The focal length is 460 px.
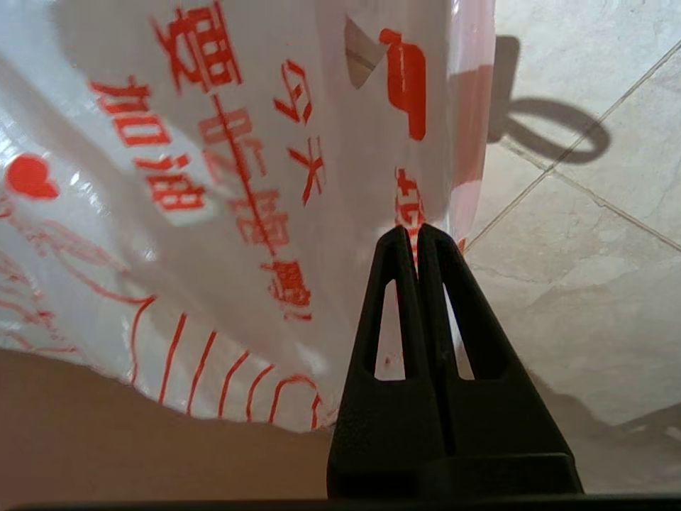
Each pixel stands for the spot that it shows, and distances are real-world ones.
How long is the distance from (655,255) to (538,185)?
0.116 m

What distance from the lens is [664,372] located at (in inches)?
16.30

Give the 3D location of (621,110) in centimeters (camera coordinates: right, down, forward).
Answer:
(15.2, -7.9, 24.1)

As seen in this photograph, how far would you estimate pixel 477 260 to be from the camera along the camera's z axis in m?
0.330

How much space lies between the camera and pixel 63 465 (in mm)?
336

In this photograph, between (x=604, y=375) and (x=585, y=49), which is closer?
(x=585, y=49)

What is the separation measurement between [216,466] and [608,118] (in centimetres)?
37.4

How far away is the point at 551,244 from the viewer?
0.314 metres

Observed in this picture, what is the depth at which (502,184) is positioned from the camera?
282 millimetres

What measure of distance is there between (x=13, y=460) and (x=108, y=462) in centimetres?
5.8

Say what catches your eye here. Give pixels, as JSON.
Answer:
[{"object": "new bag", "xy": [215, 184]}]

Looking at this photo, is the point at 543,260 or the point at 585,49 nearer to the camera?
the point at 585,49

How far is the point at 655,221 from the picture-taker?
29.3 cm

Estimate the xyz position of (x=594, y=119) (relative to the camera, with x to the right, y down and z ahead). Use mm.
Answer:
(140, -75, 246)

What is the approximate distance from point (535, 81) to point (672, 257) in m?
0.183

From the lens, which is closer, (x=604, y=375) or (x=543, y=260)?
(x=543, y=260)

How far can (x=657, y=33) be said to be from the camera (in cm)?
21.2

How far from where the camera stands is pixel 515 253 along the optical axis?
0.322 m
